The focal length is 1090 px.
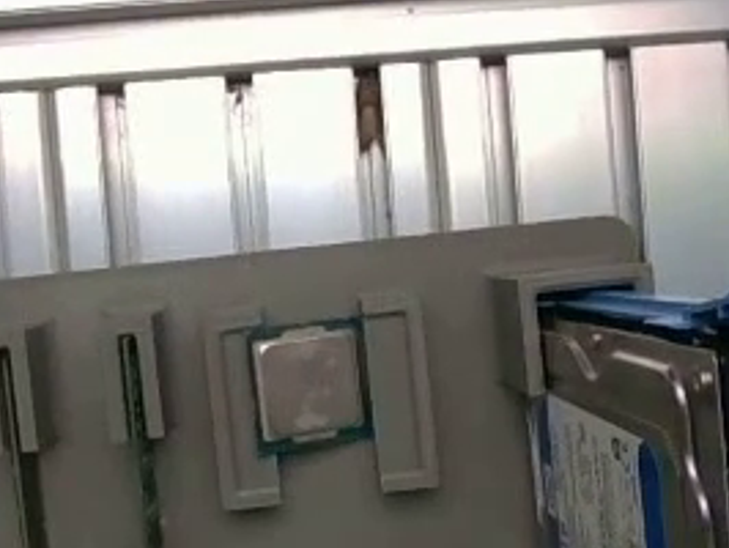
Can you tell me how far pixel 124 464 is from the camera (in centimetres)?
32.9

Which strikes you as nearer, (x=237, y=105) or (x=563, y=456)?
(x=563, y=456)

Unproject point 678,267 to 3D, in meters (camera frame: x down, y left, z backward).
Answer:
(-0.002, -0.100, -0.348)

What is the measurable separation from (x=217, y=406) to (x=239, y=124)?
8.9cm

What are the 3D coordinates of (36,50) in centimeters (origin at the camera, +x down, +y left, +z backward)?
(-6.9, 10.1, -33.3)

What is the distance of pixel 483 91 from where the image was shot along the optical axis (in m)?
0.344

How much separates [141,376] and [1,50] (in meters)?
0.112

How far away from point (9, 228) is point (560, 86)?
0.584 ft

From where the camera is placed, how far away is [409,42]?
34.1cm

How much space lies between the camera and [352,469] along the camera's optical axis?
333 mm

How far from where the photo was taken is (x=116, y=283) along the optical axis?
32.8 cm

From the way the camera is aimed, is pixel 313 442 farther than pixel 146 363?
Yes

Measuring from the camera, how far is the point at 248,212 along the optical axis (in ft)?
1.114

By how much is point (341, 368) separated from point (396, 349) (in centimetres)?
1.7

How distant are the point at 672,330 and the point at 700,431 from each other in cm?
2.3

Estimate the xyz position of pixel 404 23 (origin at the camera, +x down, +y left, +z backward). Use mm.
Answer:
(-78, -12, -341)

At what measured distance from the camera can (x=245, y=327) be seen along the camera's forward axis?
0.319 metres

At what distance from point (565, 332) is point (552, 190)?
75 mm

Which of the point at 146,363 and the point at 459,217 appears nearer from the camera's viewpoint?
the point at 146,363

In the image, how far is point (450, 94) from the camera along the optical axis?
1.121 feet

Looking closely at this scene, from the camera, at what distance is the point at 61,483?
32.8 cm
